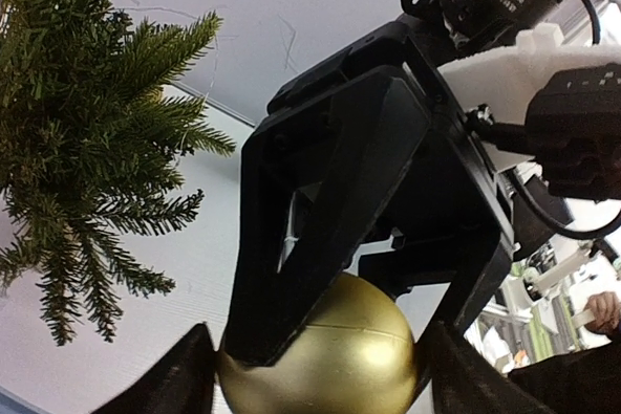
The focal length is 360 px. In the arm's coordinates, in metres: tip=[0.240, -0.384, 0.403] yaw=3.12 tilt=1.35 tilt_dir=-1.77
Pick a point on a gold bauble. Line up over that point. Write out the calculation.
Gold bauble: at (315, 360)
Spot straight below the gripper: (324, 343)
Offset right in the image ≈ -0.015 m
Offset up in the image ≈ -0.011 m
Image right, in the arm's axes = (cos(yaw), sin(yaw)) = (cos(3.12), sin(3.12)) = (-1.000, 0.022)
Image up, in the arm's axes = (-sin(yaw), cos(yaw)) = (-0.022, -1.000)
Move = offset right × image right + offset up × image up = -0.015 × (-1.000, 0.022) + (-0.011) × (-0.022, -1.000) = (0.015, 0.011) m
New position = tip + move = (0.240, -0.384) + (0.015, 0.011) = (0.255, -0.373) m
Distance to move = √(0.015² + 0.011²) = 0.019 m
Lined up before the move (within 0.02 m)? 0.019 < 0.02, so yes
